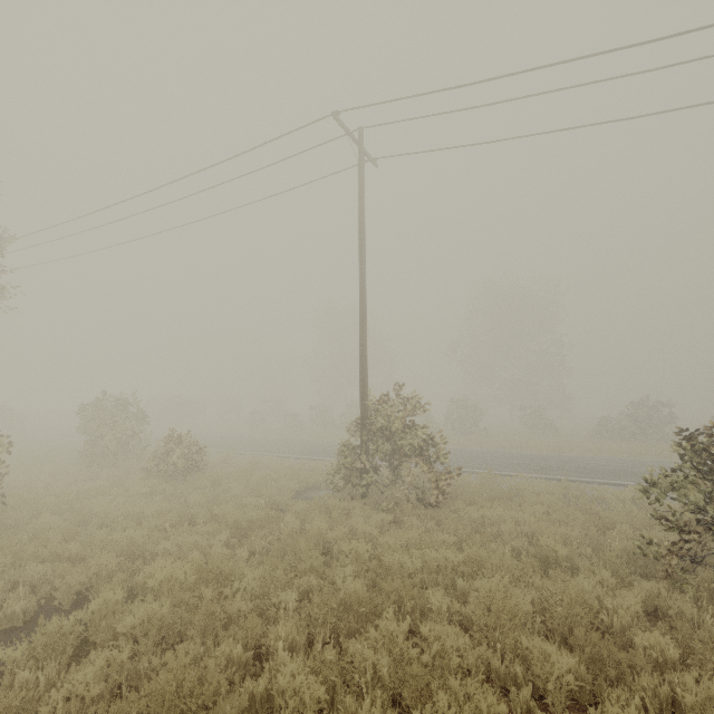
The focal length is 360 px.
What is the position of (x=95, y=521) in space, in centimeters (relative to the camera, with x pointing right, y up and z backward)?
(-650, -409, -888)

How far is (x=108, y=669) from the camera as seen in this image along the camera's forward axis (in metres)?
4.01

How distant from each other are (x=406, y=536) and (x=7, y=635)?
21.4ft

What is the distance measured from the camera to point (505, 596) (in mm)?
5586

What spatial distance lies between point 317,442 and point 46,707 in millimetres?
21208

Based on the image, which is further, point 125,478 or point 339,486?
point 125,478

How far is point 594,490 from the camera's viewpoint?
41.9 feet

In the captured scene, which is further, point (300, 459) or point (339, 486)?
point (300, 459)

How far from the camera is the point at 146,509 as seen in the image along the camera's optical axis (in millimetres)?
10102

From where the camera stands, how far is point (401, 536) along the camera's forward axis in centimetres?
775

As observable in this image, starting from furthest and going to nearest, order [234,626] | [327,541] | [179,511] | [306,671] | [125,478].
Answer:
[125,478], [179,511], [327,541], [234,626], [306,671]

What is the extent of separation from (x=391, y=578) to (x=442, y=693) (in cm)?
223

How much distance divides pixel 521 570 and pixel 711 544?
4.14 meters

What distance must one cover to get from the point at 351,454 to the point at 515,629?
7529mm

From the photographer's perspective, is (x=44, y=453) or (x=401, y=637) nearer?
(x=401, y=637)

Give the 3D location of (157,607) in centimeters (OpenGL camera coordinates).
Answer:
(-267, -336, -479)

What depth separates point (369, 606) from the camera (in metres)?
4.97

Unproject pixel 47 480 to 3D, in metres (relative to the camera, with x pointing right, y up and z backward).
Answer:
(-10.98, -4.37, -12.66)

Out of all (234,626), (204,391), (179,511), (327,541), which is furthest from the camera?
(204,391)

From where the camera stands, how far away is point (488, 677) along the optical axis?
438 cm

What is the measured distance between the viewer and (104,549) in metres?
7.22
